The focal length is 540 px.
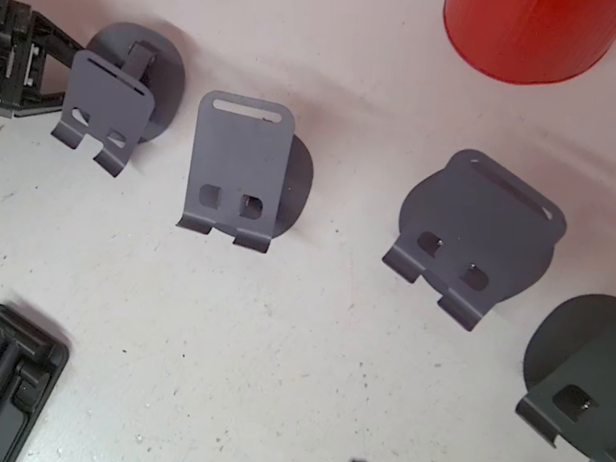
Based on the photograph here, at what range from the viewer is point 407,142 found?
1.305ft

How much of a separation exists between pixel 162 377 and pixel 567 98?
0.320m

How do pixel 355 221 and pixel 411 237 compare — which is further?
pixel 355 221

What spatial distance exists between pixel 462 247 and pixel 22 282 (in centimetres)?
29.9

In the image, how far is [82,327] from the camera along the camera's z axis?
365mm

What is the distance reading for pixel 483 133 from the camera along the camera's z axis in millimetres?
399

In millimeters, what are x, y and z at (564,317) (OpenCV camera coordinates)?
(143, 45, 368)

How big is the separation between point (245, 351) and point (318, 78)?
193 millimetres

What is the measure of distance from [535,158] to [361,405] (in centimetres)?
18.7

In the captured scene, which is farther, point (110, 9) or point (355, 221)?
point (110, 9)

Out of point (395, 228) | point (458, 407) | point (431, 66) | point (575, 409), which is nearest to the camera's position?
point (575, 409)

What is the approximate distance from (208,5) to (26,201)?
0.695ft

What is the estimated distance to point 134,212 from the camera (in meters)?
0.386

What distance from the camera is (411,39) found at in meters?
0.419

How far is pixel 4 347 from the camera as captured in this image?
337 millimetres

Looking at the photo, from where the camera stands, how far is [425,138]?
0.399 metres

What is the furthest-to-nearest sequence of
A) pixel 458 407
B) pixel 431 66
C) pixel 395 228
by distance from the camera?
pixel 431 66 → pixel 395 228 → pixel 458 407

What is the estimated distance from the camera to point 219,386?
357 mm

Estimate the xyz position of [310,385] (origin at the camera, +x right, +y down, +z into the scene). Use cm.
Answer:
(-0.3, 8.9, 35.7)

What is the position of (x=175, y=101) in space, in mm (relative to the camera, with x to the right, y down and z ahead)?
(-105, -95, 405)

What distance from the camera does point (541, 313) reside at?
369 mm

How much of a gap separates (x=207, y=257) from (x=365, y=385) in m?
0.126

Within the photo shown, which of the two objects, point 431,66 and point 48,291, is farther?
point 431,66
